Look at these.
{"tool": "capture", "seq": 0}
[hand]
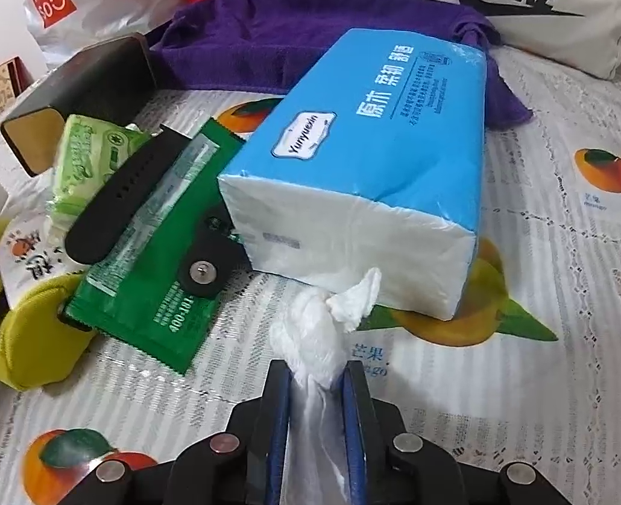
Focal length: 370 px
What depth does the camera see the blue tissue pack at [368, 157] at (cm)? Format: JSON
{"value_cm": 11.6}

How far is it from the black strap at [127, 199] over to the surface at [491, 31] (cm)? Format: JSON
{"value_cm": 36.2}

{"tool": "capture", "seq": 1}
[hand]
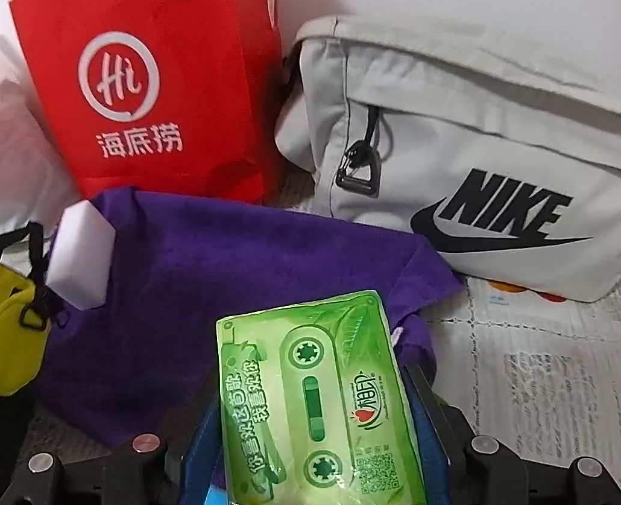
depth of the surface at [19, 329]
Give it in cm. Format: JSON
{"value_cm": 15.3}

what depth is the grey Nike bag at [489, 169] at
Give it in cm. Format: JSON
{"value_cm": 22.3}

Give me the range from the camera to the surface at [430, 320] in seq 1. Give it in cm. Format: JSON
{"value_cm": 25.8}

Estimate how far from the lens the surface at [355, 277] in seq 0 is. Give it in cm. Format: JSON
{"value_cm": 13.9}

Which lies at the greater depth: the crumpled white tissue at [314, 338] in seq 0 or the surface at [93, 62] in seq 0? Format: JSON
{"value": "surface at [93, 62] in seq 0"}

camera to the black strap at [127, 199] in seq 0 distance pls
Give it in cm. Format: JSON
{"value_cm": 14.3}

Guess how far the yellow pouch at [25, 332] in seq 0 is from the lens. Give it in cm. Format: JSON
{"value_cm": 11.5}

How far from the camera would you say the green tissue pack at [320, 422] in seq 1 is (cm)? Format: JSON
{"value_cm": 8.7}

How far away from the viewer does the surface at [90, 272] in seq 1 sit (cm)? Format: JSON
{"value_cm": 26.3}

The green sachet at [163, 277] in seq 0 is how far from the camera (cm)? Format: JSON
{"value_cm": 14.2}

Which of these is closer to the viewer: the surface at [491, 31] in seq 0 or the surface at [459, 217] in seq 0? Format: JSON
{"value": "surface at [459, 217] in seq 0"}

